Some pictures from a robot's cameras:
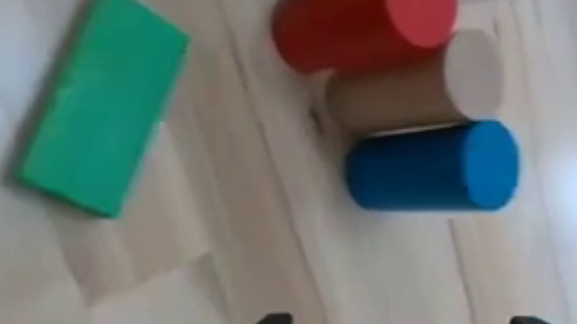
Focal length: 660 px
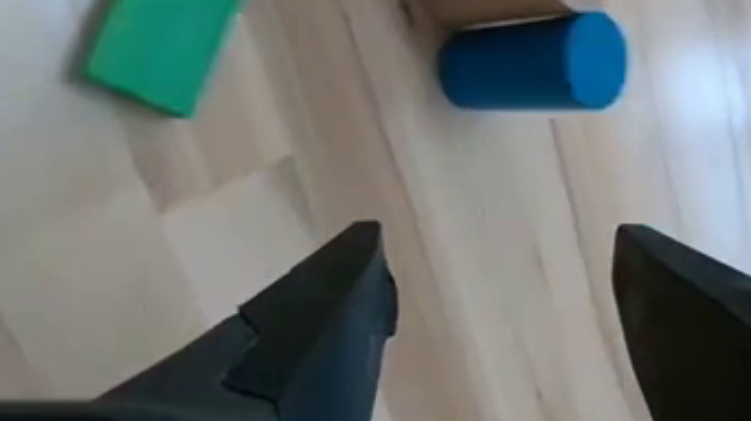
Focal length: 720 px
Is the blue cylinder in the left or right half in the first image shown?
Right
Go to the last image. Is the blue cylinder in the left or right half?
Right
